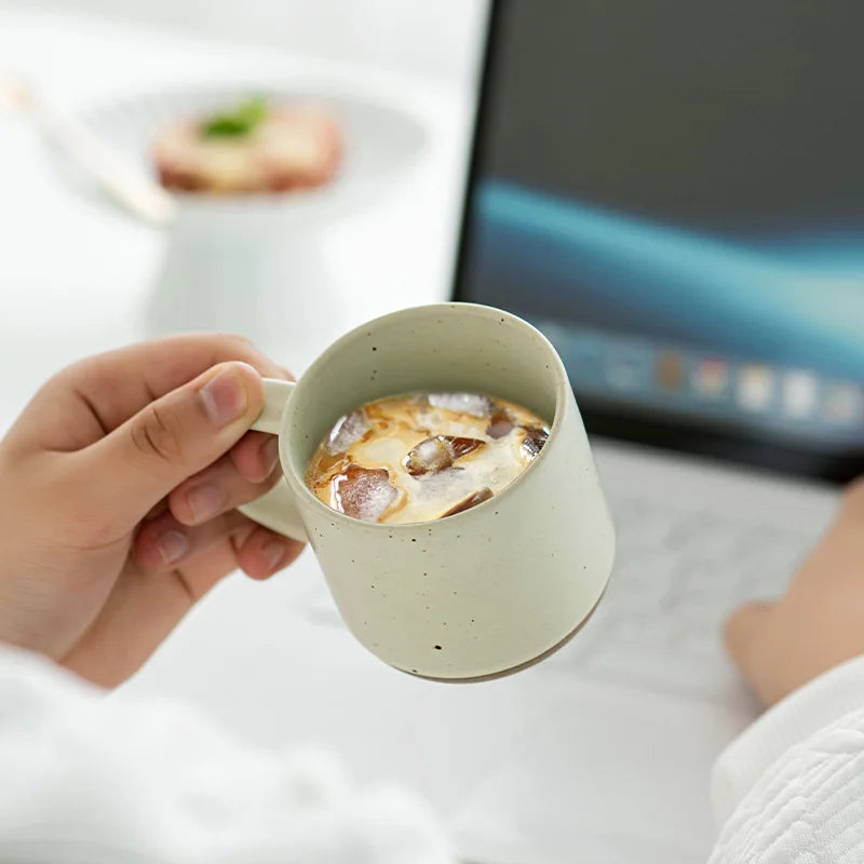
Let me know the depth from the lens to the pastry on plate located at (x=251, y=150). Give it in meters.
~0.866 m

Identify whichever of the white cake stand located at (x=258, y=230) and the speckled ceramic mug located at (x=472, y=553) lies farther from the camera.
the white cake stand

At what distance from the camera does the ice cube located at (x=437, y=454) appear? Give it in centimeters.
~56.6 cm

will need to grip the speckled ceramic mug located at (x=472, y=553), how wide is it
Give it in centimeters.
~8.8 cm

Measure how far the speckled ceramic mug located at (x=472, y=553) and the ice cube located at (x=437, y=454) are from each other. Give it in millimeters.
~42 mm

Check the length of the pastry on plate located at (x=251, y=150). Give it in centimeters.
~8.9 cm

